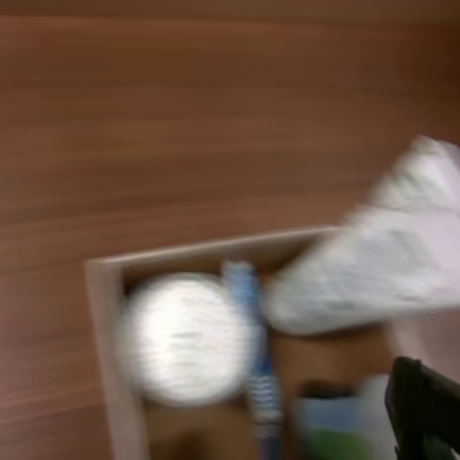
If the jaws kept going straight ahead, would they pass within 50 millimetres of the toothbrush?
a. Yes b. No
b.
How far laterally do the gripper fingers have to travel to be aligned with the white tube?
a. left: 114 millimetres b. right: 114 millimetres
b.
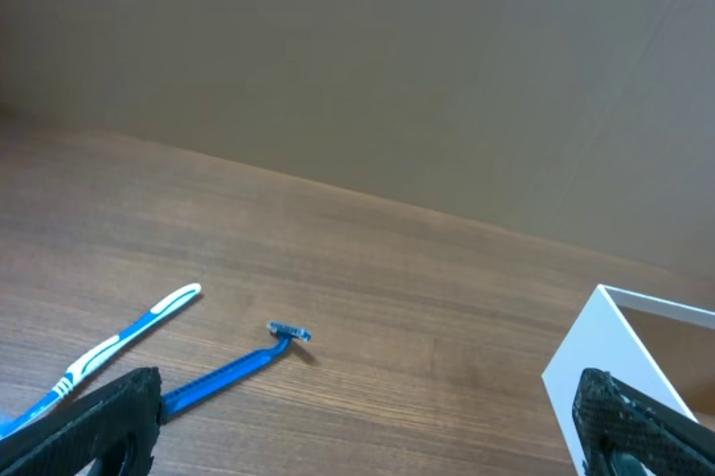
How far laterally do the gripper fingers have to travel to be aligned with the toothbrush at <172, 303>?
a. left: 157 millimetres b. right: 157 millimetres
a.
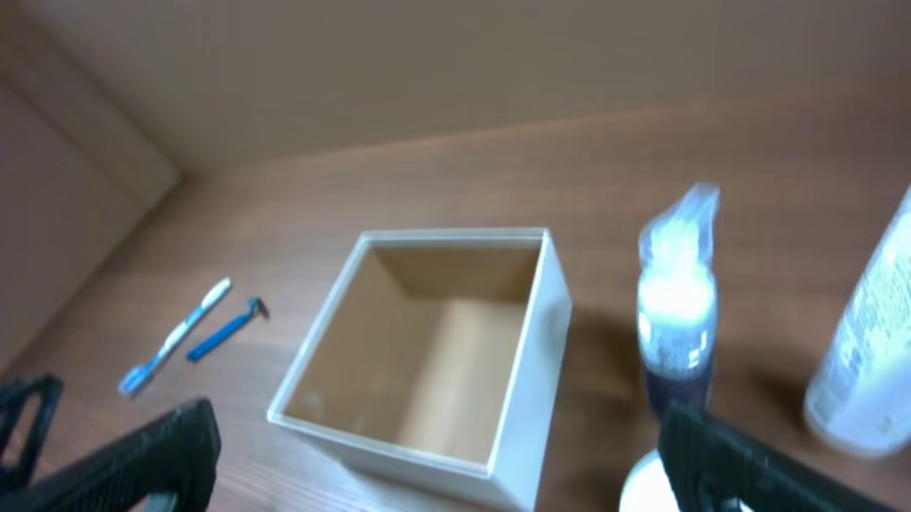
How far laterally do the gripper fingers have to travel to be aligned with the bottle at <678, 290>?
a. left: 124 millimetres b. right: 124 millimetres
b.
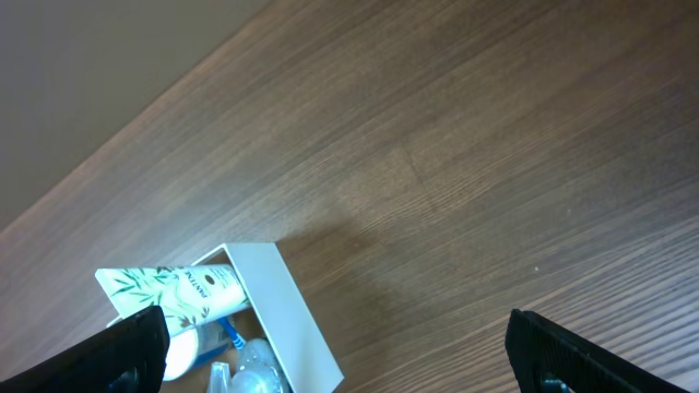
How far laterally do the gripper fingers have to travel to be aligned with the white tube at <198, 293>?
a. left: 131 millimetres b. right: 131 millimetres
a.
